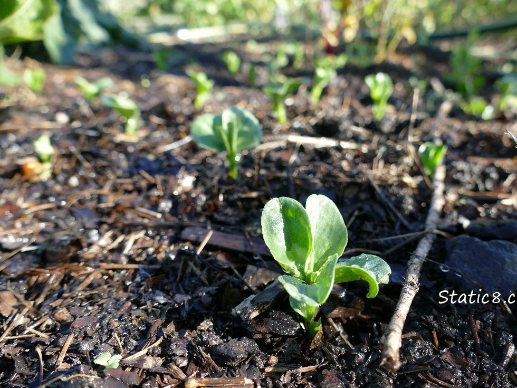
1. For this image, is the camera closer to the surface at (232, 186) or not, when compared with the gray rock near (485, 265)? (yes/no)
No.
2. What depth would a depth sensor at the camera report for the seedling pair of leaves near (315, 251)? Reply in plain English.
I'd estimate 18.9 centimetres.
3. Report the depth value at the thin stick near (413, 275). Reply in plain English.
That's 19.5 centimetres.
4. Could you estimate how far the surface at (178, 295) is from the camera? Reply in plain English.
It's roughly 20.4 centimetres from the lens.
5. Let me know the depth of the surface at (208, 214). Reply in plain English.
Around 25.6 centimetres.
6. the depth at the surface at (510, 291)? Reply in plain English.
It's 20.3 centimetres away.
